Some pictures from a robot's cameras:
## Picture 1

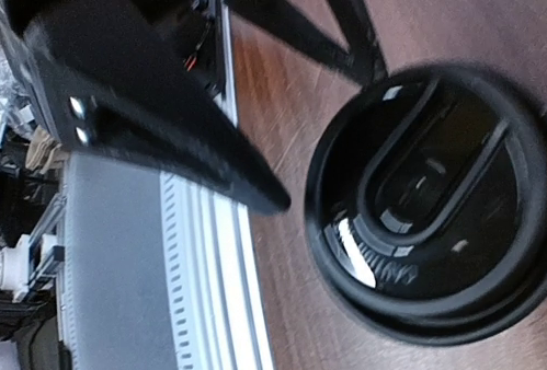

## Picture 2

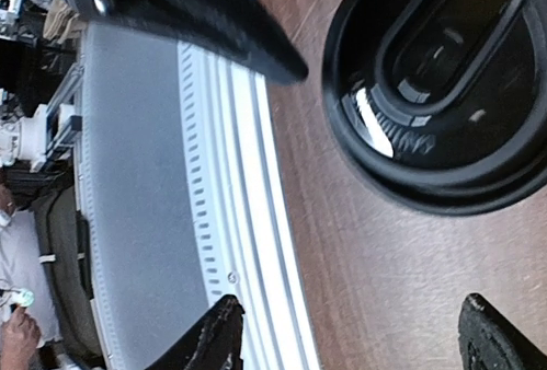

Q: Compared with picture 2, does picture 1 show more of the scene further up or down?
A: up
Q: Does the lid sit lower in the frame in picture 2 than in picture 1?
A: no
